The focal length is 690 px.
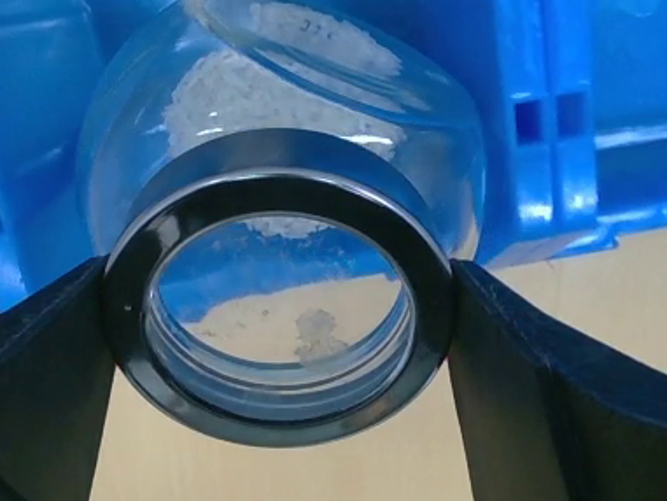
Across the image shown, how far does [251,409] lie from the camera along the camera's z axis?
14.3cm

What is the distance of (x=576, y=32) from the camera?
6.39 inches

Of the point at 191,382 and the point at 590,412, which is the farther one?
the point at 191,382

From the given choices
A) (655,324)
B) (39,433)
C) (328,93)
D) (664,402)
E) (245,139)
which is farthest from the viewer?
(655,324)

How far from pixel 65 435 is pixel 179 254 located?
4.0cm

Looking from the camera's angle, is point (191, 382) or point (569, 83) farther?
point (569, 83)

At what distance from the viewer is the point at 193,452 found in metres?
0.338

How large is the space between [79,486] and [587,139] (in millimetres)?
139

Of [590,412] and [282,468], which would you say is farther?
[282,468]

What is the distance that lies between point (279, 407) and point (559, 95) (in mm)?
100

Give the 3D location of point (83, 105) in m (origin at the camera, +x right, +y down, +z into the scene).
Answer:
(-0.089, -0.051, 0.237)

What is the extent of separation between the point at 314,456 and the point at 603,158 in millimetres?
192

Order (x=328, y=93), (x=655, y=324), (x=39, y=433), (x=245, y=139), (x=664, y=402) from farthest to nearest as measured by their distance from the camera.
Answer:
(x=655, y=324)
(x=328, y=93)
(x=245, y=139)
(x=39, y=433)
(x=664, y=402)

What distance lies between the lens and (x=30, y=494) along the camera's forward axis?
0.101m

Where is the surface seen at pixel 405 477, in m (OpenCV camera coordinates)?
(0.035, 0.112, 0.349)

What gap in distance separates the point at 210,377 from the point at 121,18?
17.3 cm

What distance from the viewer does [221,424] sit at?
14.1 centimetres

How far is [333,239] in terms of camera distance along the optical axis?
0.140 m

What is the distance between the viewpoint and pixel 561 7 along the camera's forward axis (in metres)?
0.160

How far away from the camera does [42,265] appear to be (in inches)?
7.53

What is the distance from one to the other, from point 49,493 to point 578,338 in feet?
0.275

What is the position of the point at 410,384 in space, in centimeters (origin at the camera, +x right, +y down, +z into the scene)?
(1.5, 2.7, 14.1)

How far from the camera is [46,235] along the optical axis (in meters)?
0.196
